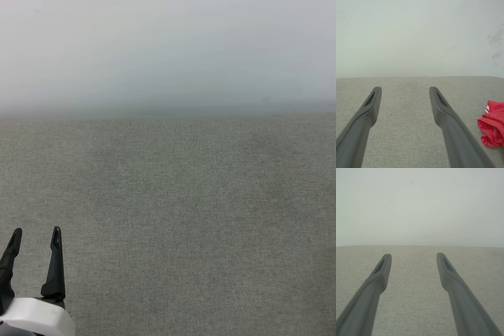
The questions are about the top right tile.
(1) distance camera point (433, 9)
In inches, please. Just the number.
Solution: 21.2
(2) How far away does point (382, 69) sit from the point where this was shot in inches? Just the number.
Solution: 27.2
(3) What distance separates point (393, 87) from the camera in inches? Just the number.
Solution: 17.1
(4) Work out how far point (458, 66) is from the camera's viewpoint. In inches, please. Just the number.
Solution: 26.9
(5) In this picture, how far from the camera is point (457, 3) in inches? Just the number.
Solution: 20.8
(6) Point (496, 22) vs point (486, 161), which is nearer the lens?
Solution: point (486, 161)
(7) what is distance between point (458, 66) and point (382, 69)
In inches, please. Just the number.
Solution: 16.9
